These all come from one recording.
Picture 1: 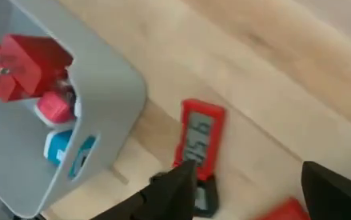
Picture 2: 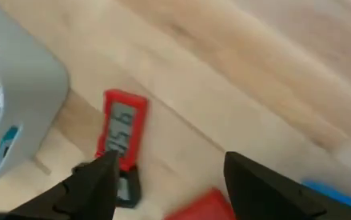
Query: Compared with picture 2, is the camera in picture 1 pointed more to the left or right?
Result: left
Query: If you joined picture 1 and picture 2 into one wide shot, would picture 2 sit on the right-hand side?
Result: yes
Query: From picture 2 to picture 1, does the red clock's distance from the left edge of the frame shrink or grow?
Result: grow
